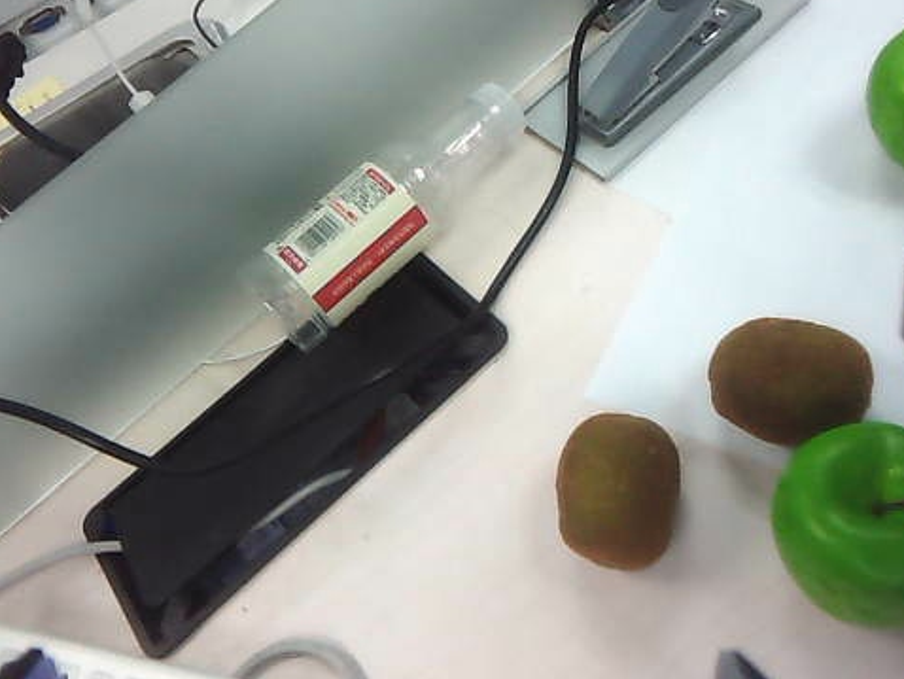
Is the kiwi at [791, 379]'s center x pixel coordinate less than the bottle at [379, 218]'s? no
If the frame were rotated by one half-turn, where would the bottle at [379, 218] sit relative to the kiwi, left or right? right
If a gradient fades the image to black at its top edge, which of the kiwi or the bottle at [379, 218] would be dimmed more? the bottle
